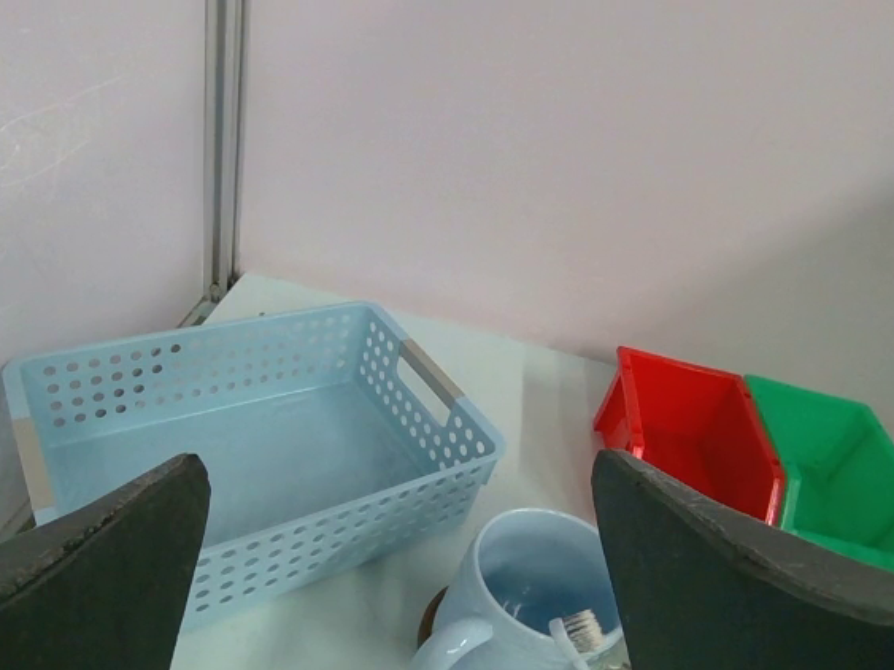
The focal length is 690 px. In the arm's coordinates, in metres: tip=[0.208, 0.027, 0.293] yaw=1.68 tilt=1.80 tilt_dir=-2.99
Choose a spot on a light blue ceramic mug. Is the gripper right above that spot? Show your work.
Light blue ceramic mug: pixel (532, 578)
Going straight down, the gripper lands: below the picture
Error right in the picture ≈ 0.119 m
Error up in the picture ≈ 0.160 m
Picture right, in the arm's axes = (cos(yaw), sin(yaw)) = (cos(1.68), sin(1.68)) = (-0.109, 0.994)
Picture up, in the arm's axes = (-sin(yaw), cos(yaw)) = (-0.994, -0.109)
Move = error right × picture right + error up × picture up = 0.119 × (-0.109, 0.994) + 0.160 × (-0.994, -0.109) = (-0.172, 0.101) m
Target = tip + move = (0.208, 0.027) + (-0.172, 0.101) = (0.036, 0.128) m
Distance to move = √((-0.172)² + 0.101²) = 0.199 m
Lined up (within 0.02 m)? 0.199 ≥ 0.02, so no
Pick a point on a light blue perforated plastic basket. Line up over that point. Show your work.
Light blue perforated plastic basket: pixel (346, 475)
Going straight down, the gripper lands: below the picture
Error right in the picture ≈ 0.000 m
Error up in the picture ≈ 0.290 m
Picture right, in the arm's axes = (cos(yaw), sin(yaw)) = (cos(1.68), sin(1.68)) = (-0.109, 0.994)
Picture up, in the arm's axes = (-sin(yaw), cos(yaw)) = (-0.994, -0.109)
Move = error right × picture right + error up × picture up = 0.000 × (-0.109, 0.994) + 0.290 × (-0.994, -0.109) = (-0.288, -0.032) m
Target = tip + move = (0.208, 0.027) + (-0.288, -0.032) = (-0.080, -0.005) m
Distance to move = √((-0.288)² + (-0.032)²) = 0.290 m
Lined up before the move (within 0.02 m)? 0.290 ≥ 0.02, so no
